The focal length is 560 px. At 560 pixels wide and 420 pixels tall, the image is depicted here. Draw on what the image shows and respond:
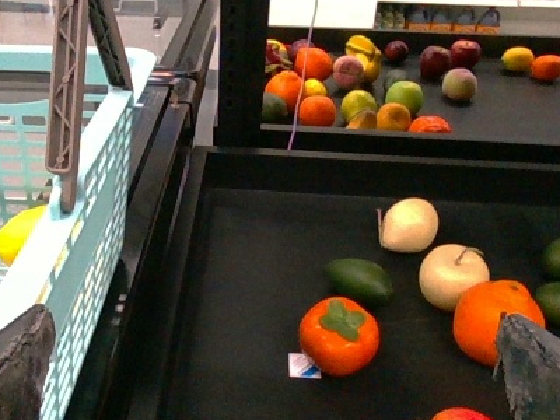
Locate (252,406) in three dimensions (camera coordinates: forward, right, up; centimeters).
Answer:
(57.4, -2.9, -20.2)

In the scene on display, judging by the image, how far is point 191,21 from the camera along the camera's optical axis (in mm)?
1318

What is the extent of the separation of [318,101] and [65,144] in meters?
0.950

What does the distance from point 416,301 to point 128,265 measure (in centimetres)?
39.1

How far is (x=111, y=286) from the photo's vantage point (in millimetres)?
487

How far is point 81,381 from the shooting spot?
402 mm

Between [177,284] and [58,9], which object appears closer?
[58,9]

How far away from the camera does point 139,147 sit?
0.727 m

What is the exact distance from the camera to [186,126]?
828 millimetres

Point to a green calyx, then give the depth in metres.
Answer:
(340, 319), 0.612 metres

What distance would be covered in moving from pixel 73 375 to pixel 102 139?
0.562 feet

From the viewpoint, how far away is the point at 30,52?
443 millimetres

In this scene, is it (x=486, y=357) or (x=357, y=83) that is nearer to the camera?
(x=486, y=357)

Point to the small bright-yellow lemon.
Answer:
[18,233]

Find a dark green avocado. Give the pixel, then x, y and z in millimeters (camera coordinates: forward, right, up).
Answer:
(359, 277), at (707, 97, -84)

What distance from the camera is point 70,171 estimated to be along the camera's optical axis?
240 millimetres

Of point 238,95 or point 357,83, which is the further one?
point 357,83

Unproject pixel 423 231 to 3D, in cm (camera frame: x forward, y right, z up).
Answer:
(80.2, 19.8, -3.0)

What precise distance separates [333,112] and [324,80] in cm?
26.9

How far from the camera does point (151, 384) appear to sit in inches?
19.60
